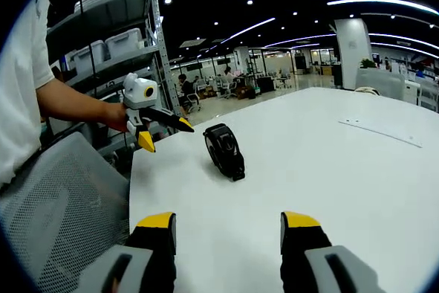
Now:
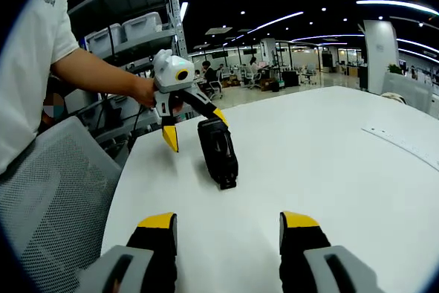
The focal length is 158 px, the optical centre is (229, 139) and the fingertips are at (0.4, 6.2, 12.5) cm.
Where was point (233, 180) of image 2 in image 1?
[242, 172]
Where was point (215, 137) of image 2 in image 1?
[224, 139]
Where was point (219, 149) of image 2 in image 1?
[230, 147]
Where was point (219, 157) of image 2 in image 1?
[228, 155]
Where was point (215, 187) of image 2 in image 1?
[227, 180]
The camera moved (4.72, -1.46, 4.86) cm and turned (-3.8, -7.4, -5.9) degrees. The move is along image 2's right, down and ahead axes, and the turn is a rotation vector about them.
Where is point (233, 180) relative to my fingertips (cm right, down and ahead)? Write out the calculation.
In image 1: (242, 172)
Lens distortion: small
With the camera's turn undone = (242, 172) rotated by (3.8, 7.4, 5.9) degrees = (260, 164)
Parallax in x = 260 − 233 = 27 px
Pixels from centre = 260 − 229 = 31 px
Depth = (focal length × move right − pixels from centre × move ahead) ÷ parallax = (158 × 4.72 − 31 × 4.86) ÷ 27 = (745.76 − 150.66) ÷ 27 = 595.1 ÷ 27 = 22.0 cm
Right of the camera ≈ 0.6 cm
Down from the camera ≈ 5.9 cm
From the fingertips = (right, down, depth) − fingertips = (0.6, 5.9, 22.0) − (0.4, 6.2, 12.5) = (0.2, -0.3, 9.5) cm
Would the fingertips close on that exact spot? no
